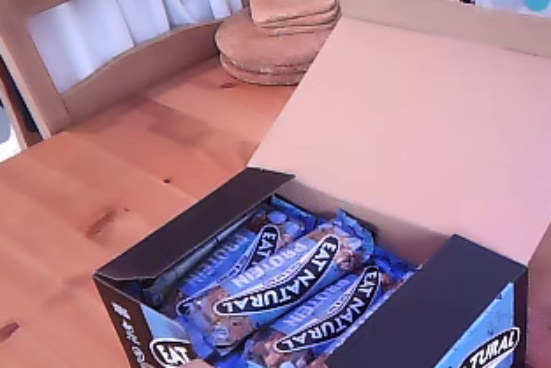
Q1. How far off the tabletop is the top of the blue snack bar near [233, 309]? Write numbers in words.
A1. Eight centimetres.

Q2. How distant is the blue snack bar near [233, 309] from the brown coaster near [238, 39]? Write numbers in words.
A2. Fifty-four centimetres.

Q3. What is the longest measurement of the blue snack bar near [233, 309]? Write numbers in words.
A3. Thirteen centimetres.

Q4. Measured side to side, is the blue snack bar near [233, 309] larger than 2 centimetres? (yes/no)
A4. Yes.

